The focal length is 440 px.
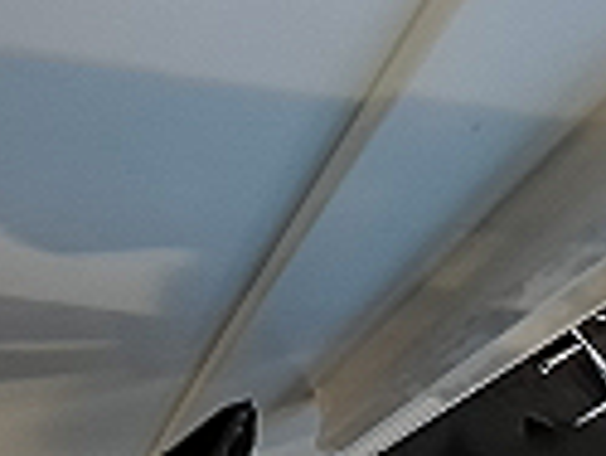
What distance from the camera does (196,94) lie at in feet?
0.264

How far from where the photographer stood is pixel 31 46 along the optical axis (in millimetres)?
64

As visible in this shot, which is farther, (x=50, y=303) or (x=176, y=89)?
(x=50, y=303)

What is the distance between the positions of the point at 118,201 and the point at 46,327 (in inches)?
1.90

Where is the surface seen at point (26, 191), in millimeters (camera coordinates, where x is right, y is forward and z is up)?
(-52, 82, 7)

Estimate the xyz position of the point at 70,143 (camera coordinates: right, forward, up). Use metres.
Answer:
(-0.041, 0.078, 0.015)

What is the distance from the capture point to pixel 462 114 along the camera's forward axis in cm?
11.3

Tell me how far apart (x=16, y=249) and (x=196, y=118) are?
1.86 inches

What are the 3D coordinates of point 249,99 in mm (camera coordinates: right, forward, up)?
(-10, 86, 25)

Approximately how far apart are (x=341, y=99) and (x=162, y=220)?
49 mm

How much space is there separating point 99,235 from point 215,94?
4.2 cm

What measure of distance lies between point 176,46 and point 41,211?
0.043 meters

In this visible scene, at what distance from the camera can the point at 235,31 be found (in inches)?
2.94

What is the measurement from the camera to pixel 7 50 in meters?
0.064

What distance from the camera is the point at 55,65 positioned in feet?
0.222

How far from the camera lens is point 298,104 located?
0.091 meters

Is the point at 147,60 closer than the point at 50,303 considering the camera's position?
Yes

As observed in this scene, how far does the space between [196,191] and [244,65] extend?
0.102ft

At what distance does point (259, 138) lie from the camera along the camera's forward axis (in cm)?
9.4

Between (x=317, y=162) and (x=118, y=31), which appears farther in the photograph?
(x=317, y=162)

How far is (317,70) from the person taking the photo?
87mm
